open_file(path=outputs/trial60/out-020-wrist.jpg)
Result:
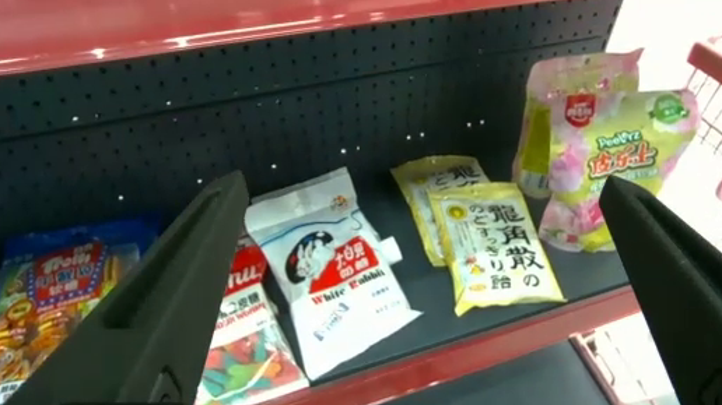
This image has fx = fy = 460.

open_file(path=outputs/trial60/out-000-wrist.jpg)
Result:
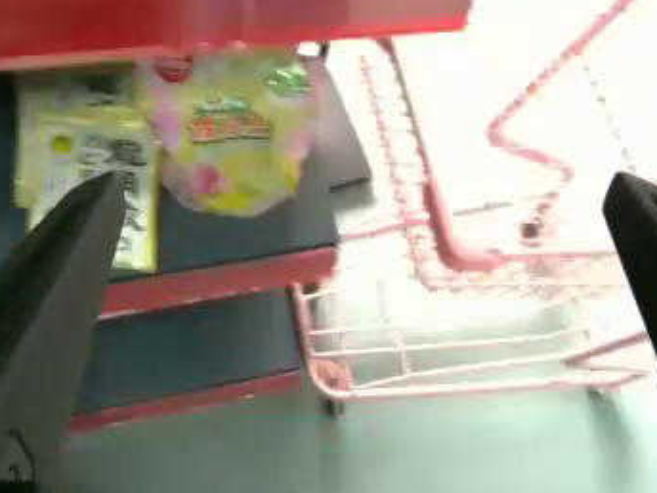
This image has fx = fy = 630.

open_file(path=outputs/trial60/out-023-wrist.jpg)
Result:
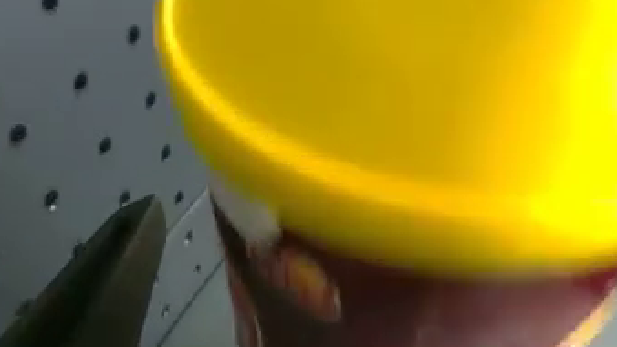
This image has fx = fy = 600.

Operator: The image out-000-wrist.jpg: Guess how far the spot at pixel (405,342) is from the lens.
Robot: 1168mm
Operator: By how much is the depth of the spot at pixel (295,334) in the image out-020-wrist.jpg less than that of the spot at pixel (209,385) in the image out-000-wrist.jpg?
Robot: 487mm
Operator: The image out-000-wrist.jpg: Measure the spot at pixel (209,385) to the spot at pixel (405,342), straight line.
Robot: 375mm
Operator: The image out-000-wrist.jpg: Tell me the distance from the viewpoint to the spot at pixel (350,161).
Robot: 1286mm
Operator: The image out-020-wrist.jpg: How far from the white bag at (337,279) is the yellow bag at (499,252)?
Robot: 193mm
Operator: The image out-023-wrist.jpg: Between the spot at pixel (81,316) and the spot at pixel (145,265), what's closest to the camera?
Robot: the spot at pixel (81,316)
